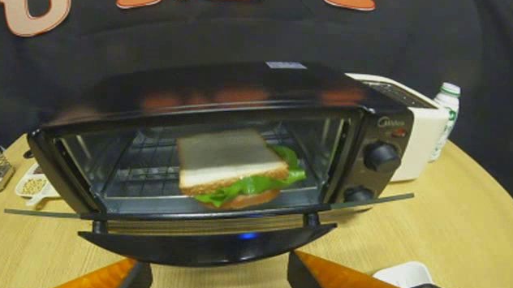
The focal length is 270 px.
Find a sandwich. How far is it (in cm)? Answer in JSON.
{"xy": [238, 170], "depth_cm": 27.2}
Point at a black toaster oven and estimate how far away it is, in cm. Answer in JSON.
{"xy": [144, 208], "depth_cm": 32.4}
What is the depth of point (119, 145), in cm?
37.4
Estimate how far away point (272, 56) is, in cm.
62.5
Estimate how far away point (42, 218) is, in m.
0.369
